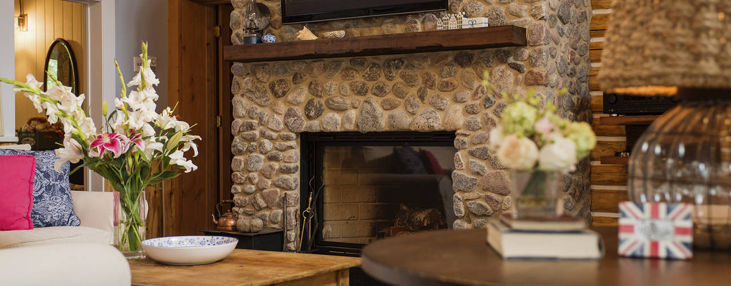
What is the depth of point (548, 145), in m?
1.275
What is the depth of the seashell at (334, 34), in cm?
423.8
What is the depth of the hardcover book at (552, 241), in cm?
125.0
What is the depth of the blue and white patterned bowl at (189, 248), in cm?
235.9
